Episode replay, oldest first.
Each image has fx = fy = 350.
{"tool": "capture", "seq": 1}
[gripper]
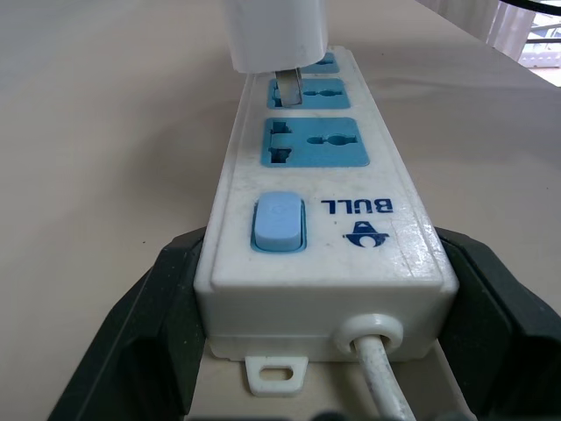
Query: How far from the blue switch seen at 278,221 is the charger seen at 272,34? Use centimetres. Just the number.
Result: 4.0
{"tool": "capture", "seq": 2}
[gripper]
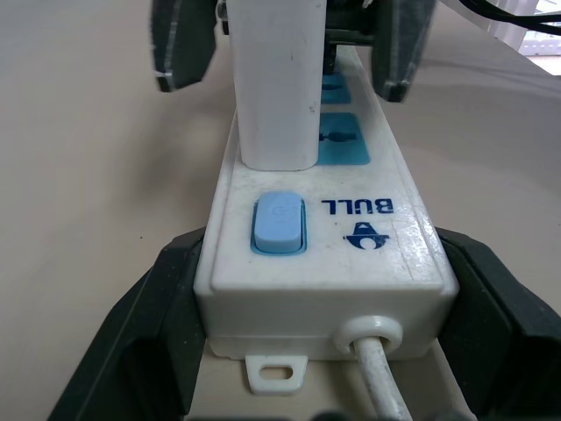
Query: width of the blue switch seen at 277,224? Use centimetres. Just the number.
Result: 1.2
